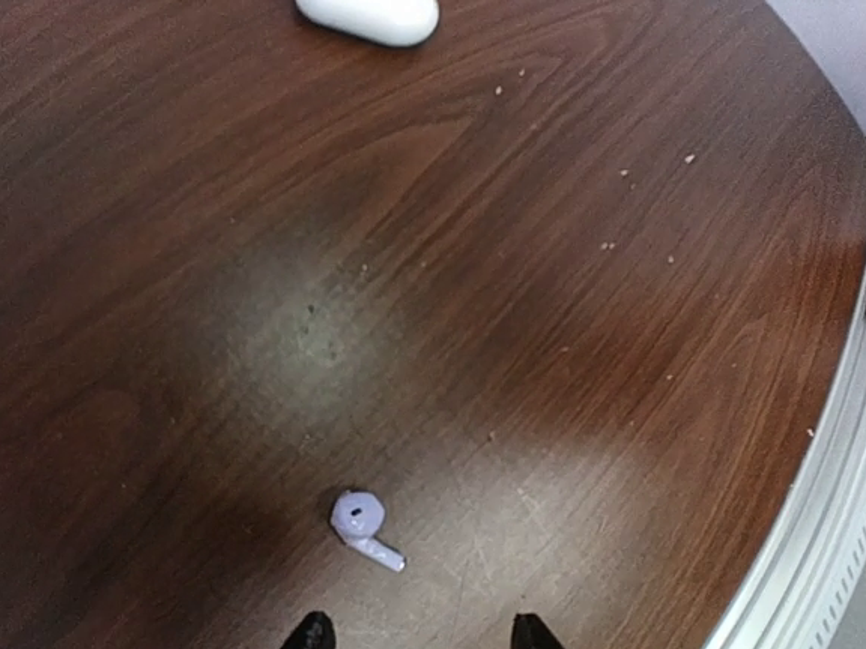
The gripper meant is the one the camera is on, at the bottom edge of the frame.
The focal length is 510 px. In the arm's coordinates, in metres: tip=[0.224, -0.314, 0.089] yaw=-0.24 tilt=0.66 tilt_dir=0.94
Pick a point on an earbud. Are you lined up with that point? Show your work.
Earbud: pixel (358, 517)
Going straight down, the gripper lands at: (358, 565)
Offset right in the image: about -0.002 m
Offset up in the image: about 0.019 m
Image right, in the arm's axes = (cos(yaw), sin(yaw)) = (cos(-0.24), sin(-0.24)) = (0.971, -0.238)
Image up, in the arm's axes = (-sin(yaw), cos(yaw)) = (0.238, 0.971)
Move = offset right * image right + offset up * image up = -0.002 * (0.971, -0.238) + 0.019 * (0.238, 0.971) = (0.003, 0.019) m
Target = tip + move = (0.224, -0.314) + (0.003, 0.019) = (0.227, -0.295) m
Length of the move = sqrt(0.003^2 + 0.019^2) = 0.019 m
Lined up (within 0.02 m)? 0.019 < 0.02, so yes
